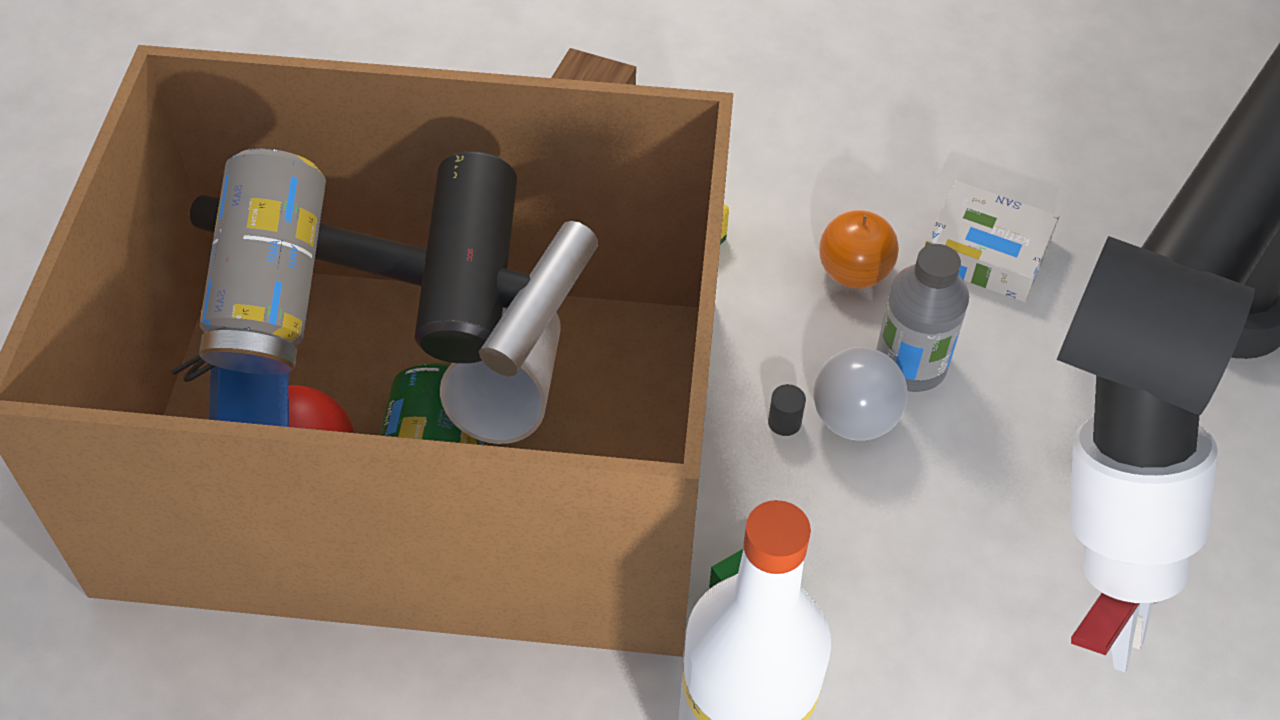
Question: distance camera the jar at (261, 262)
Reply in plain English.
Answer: 35.2 in from the camera.

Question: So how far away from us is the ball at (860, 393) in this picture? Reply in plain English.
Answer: Maybe 40.3 in.

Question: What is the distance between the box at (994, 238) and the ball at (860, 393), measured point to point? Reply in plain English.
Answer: Estimated: 8.4 in.

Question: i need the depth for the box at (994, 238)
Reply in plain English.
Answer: Depth: 45.3 in.

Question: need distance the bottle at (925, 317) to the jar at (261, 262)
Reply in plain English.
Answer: About 17.8 in.

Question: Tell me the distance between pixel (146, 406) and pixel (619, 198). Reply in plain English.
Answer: Roughly 14.3 in.

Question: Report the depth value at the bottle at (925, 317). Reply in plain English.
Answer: Roughly 40.6 in.

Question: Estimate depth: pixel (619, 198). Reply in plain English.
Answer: Around 41.3 in.

